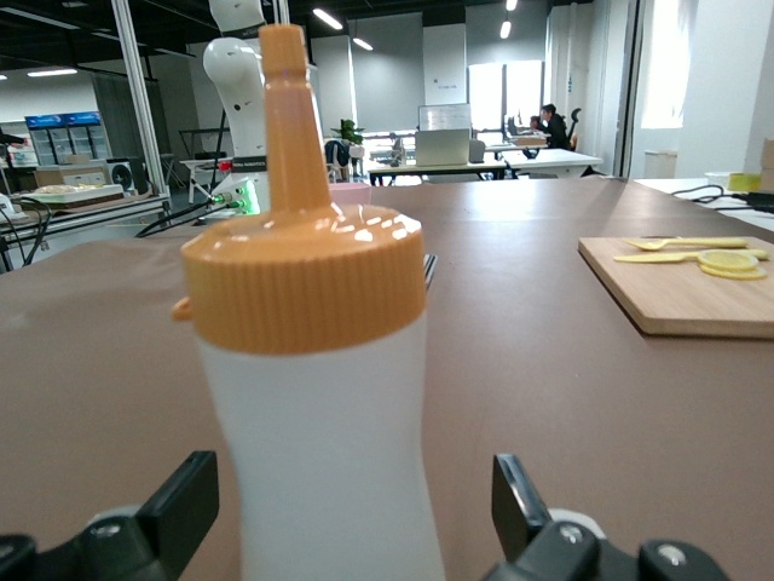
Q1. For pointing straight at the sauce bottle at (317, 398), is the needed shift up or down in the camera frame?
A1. up

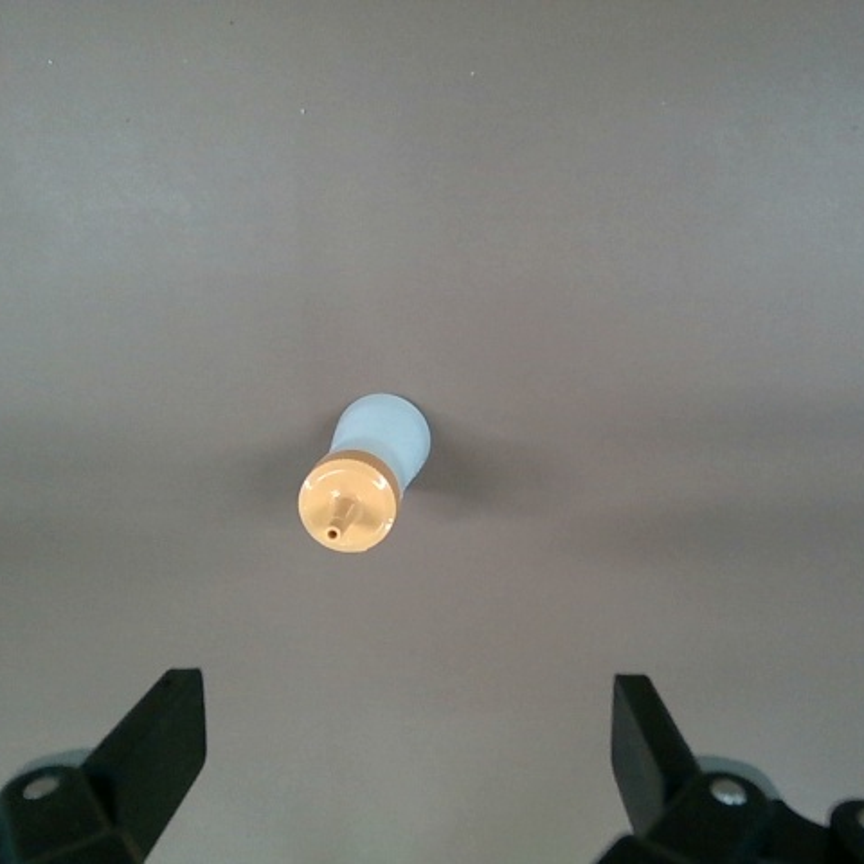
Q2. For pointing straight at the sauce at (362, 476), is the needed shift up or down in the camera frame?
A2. up

